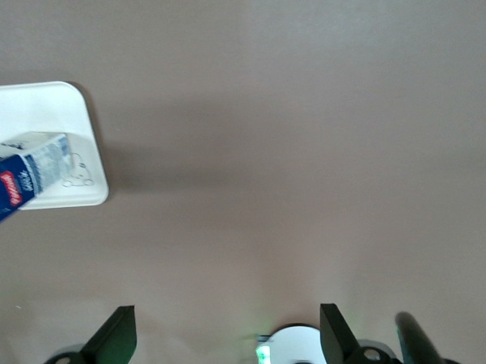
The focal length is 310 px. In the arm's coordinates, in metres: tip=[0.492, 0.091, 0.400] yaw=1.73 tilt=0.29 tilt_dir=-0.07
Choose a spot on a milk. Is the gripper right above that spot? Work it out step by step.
Milk: at (24, 179)
Where the gripper would land: (255, 138)
Gap right in the image ≈ -0.319 m
Gap up in the image ≈ -0.027 m
Image right, in the arm's axes = (cos(yaw), sin(yaw)) = (cos(1.73), sin(1.73)) = (-0.159, 0.987)
Image up, in the arm's axes = (-sin(yaw), cos(yaw)) = (-0.987, -0.159)
Move = gap right · image right + gap up · image up = -0.319 · (-0.159, 0.987) + (-0.027) · (-0.987, -0.159) = (0.077, -0.311) m
Target = tip + move = (0.492, 0.091) + (0.077, -0.311) = (0.569, -0.220) m
Length of the move = √(0.077² + (-0.311)²) = 0.320 m
Lined up (within 0.02 m)? 0.320 ≥ 0.02, so no
